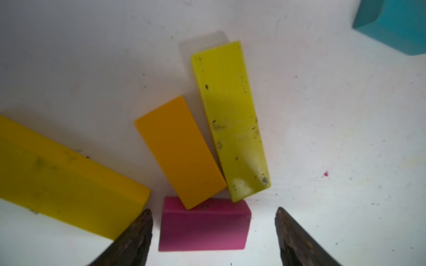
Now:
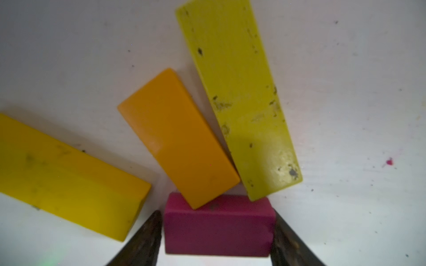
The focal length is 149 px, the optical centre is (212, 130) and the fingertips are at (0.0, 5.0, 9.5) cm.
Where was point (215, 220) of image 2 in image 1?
[205, 218]
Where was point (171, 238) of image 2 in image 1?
[165, 236]
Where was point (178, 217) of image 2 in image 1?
[174, 217]
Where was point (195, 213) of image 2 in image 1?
[188, 213]
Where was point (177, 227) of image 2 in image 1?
[172, 226]
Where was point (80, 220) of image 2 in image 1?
[81, 222]
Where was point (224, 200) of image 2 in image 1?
[211, 202]
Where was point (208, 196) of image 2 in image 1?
[200, 198]
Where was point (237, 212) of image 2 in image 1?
[223, 211]
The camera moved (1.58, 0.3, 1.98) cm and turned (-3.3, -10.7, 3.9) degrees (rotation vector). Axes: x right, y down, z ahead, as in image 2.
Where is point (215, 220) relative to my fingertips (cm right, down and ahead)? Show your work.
Same point in image 1: (205, 218)
Lens distortion: small
Without the rotation = (205, 218) rotated by (3.3, 10.7, -3.9) degrees = (238, 207)
Shift in x = 238 - 215 = 23 px
Pixels from centre = 238 - 212 = 26 px
Depth = (focal length × move right - pixels from centre × move ahead) / shift = (149 × 1.58 - 26 × 1.98) / 23 = (235.42 - 51.48) / 23 = 183.94 / 23 = 8.0 cm
Right of the camera ≈ 0.2 cm
Down from the camera ≈ 4.5 cm
From the fingertips = (right, down, depth) - fingertips = (0.2, 4.5, 8.0) - (0.0, 5.0, 9.5) = (0.2, -0.5, -1.5) cm
Between the fingers? maybe
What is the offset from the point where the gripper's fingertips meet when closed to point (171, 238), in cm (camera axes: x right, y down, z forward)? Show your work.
Same point in image 1: (165, 236)
Lens distortion: small
Without the rotation = (165, 236) rotated by (3.3, 10.7, -3.9) degrees = (202, 222)
Shift in x = 202 - 171 = 31 px
Pixels from centre = 202 - 212 = -10 px
Depth = (focal length × move right - pixels from centre × move ahead) / shift = (149 × 1.58 - (-10) × 1.98) / 31 = (235.42 - (-19.8)) / 31 = 255.22 / 31 = 8.2 cm
Right of the camera ≈ -2.3 cm
Down from the camera ≈ 5.6 cm
From the fingertips = (right, down, depth) - fingertips = (-2.3, 5.6, 8.2) - (0.0, 5.0, 9.5) = (-2.3, 0.6, -1.3) cm
Between the fingers? maybe
